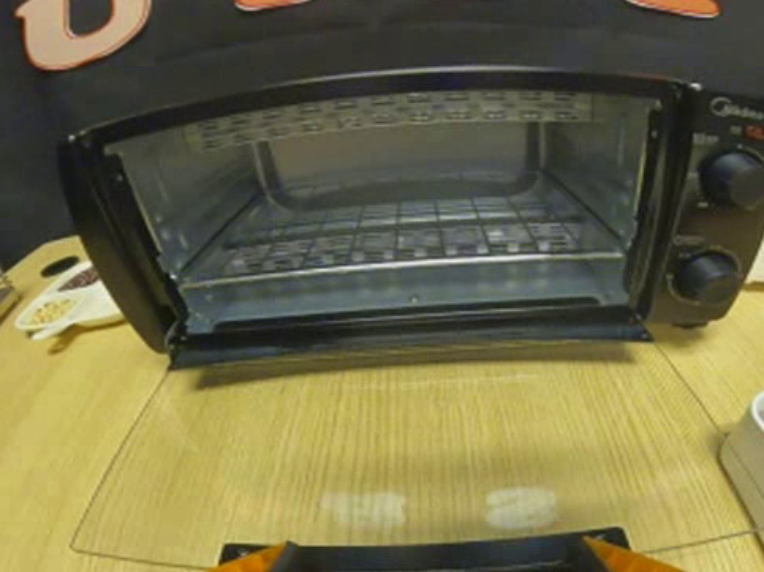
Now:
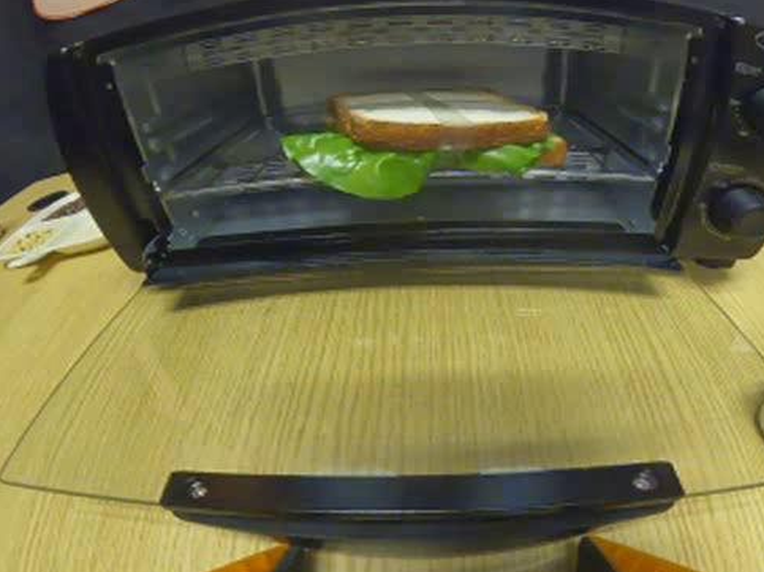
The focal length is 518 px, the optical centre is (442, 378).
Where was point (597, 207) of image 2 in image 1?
[576, 278]
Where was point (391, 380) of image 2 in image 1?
[395, 451]
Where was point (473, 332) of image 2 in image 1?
[466, 405]
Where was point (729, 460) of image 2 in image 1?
[696, 510]
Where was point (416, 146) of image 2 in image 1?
moved
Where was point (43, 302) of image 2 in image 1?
[69, 374]
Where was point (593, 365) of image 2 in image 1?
[574, 430]
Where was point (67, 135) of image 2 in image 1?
[88, 229]
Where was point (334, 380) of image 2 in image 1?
[346, 452]
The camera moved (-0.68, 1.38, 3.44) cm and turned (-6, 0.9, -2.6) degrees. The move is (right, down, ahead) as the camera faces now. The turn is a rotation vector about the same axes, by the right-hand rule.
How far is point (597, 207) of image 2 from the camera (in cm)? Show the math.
Same point in image 1: (576, 278)
Lens distortion: too large to triangulate
Depth ≈ 27.3 cm
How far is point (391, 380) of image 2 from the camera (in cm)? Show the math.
Same point in image 1: (395, 451)
Lens distortion: too large to triangulate
Depth ≈ 23.7 cm
